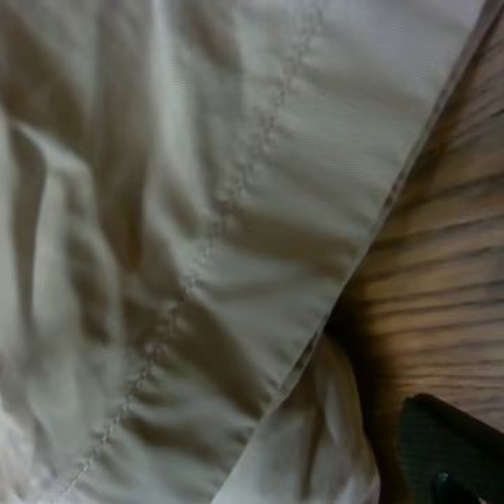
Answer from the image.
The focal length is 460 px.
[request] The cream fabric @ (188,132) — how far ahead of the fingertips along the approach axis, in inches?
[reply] Still 1.8 in.
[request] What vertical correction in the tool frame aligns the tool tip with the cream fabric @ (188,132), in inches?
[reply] The gripper should go 2.0 in up.
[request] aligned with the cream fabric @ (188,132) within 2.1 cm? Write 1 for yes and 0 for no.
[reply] 0
